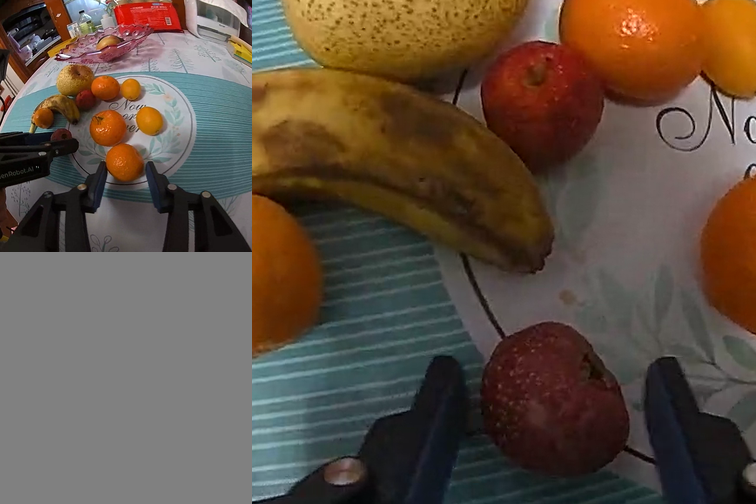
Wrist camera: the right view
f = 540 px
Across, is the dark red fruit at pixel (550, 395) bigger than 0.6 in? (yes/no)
yes

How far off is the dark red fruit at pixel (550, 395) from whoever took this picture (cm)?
10.5 cm

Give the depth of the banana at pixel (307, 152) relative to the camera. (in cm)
11.4 cm

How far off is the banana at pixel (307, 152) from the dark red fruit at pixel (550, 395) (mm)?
77 mm

